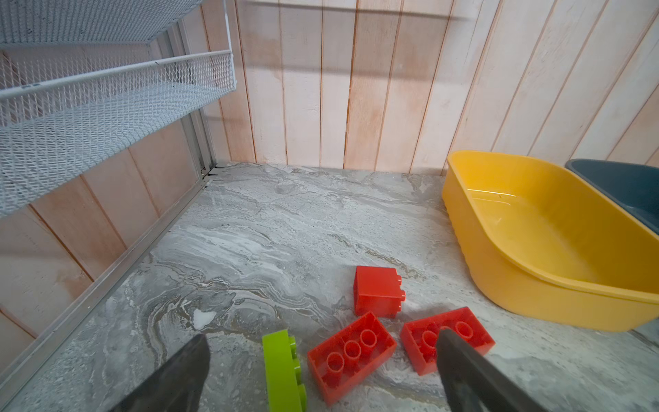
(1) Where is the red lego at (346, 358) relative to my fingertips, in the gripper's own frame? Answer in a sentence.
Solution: Using the gripper's own axes, the move from the fingertips to the red lego at (346, 358) is 1.7 centimeters right, 8.3 centimeters down and 4.6 centimeters forward.
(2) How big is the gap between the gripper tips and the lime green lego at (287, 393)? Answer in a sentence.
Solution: Measured at the fingertips, my distance to the lime green lego at (287, 393) is 8.2 centimeters.
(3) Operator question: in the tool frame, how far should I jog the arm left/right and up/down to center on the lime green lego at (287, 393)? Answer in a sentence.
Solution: Aligning the claw with the lime green lego at (287, 393) in the gripper's own frame takes 2.3 centimeters left and 7.6 centimeters down.
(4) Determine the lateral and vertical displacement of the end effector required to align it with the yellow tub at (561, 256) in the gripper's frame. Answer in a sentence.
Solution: The sideways and vertical offset from the gripper's axis to the yellow tub at (561, 256) is 29.1 centimeters right and 8.7 centimeters down.
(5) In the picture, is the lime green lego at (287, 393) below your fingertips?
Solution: Yes.
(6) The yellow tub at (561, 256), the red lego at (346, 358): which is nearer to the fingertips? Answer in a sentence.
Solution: When the yellow tub at (561, 256) and the red lego at (346, 358) are compared by distance to the fingertips, the closer is the red lego.
